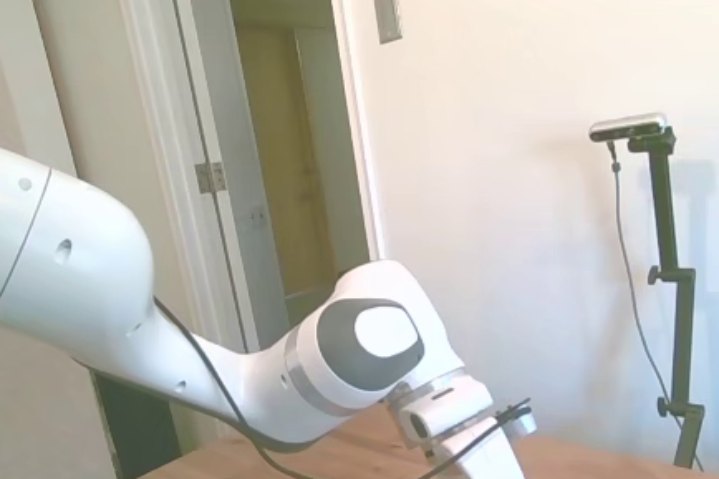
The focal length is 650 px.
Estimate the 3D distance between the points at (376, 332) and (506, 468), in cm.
15.2
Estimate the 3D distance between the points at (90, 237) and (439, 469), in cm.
41.7
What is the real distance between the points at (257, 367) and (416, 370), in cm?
14.5
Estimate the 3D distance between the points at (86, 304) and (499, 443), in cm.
32.0
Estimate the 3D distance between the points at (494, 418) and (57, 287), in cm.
33.5
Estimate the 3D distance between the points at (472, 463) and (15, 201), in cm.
36.5
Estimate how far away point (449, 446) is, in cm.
53.1
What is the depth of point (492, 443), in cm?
52.9
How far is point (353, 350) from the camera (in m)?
0.521
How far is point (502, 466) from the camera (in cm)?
52.3
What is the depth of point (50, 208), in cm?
39.4
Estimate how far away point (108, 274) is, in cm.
41.4
